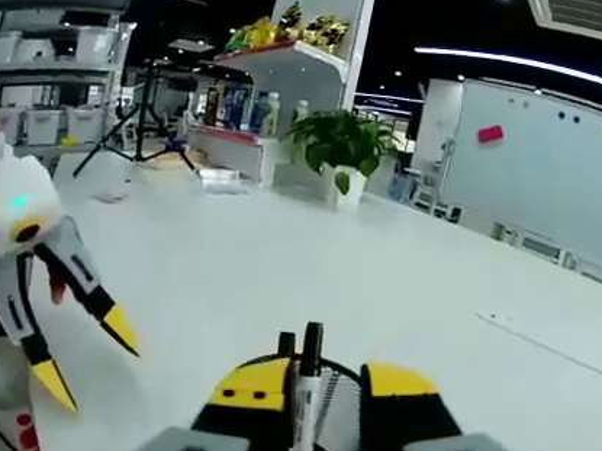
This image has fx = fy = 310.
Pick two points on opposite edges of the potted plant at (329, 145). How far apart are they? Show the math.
True size ≈ 29.6 cm
Opposite edges: (295, 123), (372, 173)
Size in pixels = √((372 - 295)² + (173 - 123)²) = 92 px
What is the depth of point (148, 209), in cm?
61.1
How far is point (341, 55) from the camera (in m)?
1.15
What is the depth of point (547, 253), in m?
1.72
